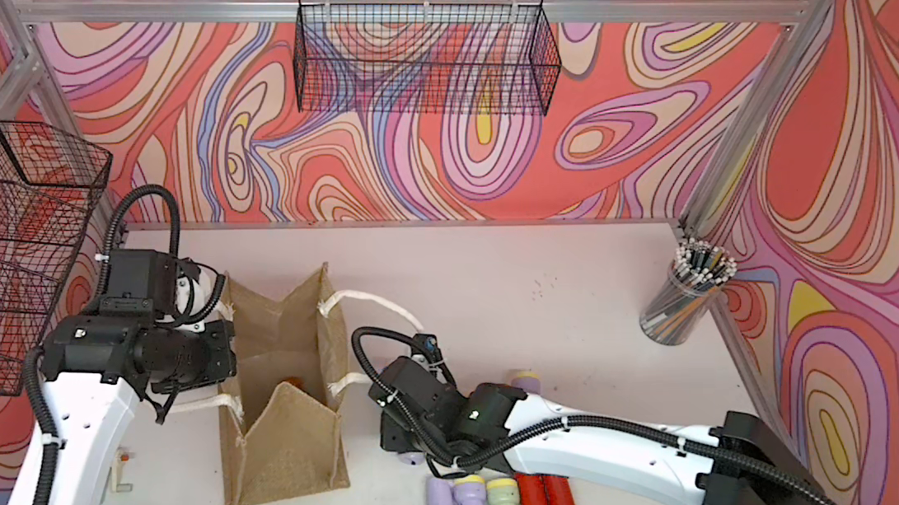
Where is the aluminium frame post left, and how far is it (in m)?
(38, 50), 0.946 m
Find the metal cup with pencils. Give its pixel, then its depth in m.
(698, 271), 0.920 m
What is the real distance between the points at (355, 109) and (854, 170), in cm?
75.4
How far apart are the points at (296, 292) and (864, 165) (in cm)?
79.3
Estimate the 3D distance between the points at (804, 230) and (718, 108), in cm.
27.0
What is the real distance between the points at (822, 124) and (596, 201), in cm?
42.0
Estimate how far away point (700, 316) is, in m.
1.000
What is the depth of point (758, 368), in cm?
106.9
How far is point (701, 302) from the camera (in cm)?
96.4
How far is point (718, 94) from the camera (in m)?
1.045
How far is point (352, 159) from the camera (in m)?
1.154
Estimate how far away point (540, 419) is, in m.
0.565
